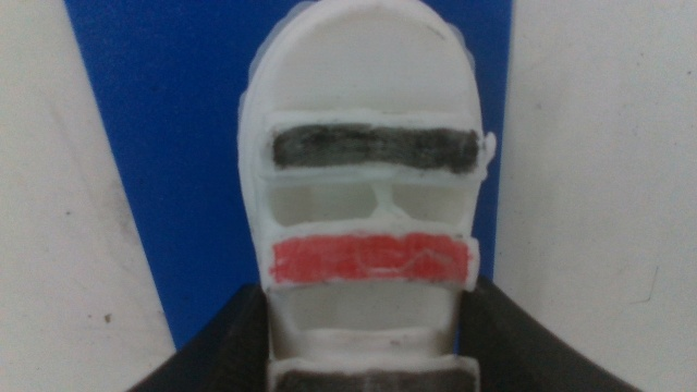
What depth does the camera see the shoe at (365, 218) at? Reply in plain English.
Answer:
About 9.6 cm from the camera.
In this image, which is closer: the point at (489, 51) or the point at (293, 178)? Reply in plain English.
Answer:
The point at (293, 178), by the look of it.
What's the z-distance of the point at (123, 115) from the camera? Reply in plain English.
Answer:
The point at (123, 115) sits about 12.1 cm away.
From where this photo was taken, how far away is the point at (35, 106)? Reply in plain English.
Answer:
I'd estimate 11.9 cm.
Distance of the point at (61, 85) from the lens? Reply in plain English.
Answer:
Looks like 11.8 cm.
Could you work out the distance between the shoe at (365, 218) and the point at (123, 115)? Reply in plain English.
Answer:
6.8 cm or so.
